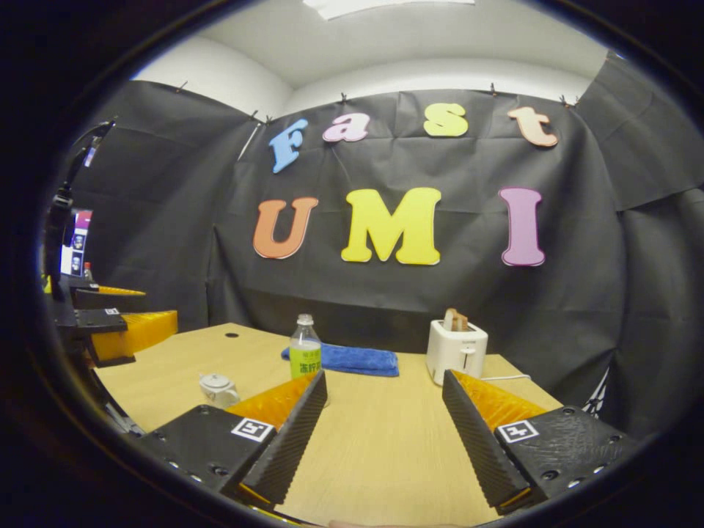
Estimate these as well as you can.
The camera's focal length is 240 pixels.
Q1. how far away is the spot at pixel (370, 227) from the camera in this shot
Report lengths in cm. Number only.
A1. 86.6

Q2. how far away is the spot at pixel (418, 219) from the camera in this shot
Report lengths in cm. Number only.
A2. 79.8

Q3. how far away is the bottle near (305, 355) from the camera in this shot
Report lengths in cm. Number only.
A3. 40.2

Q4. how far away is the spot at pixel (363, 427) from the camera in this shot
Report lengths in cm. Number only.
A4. 32.5

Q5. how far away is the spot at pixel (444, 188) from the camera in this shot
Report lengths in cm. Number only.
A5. 77.8

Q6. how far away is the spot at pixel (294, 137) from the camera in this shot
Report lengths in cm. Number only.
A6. 113.6

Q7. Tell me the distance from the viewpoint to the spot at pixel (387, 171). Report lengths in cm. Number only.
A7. 88.3

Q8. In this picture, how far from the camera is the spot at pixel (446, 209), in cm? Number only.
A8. 76.1

